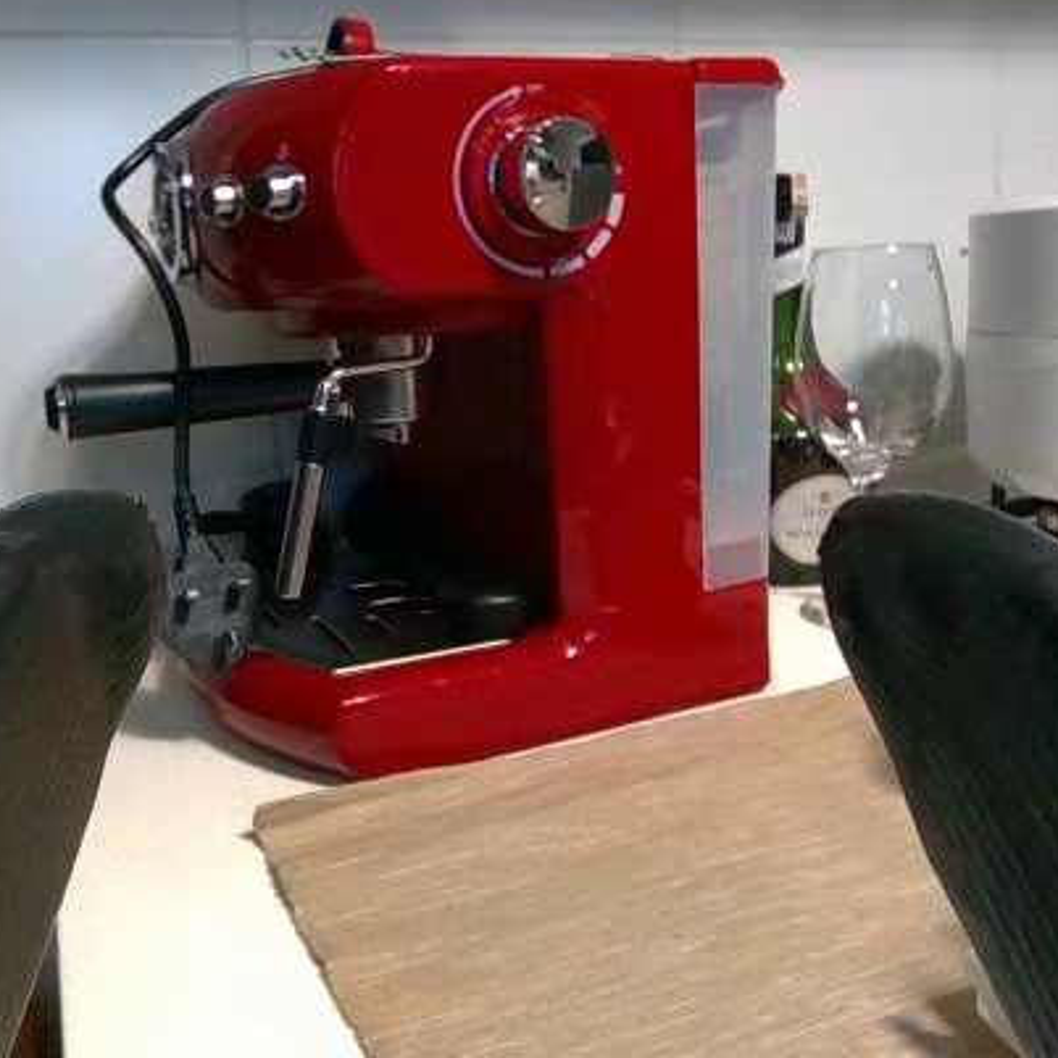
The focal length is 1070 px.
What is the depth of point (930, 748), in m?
0.083
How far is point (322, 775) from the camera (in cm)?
42.0
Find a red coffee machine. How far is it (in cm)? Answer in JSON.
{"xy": [509, 551], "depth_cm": 47.2}
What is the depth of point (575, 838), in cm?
35.8
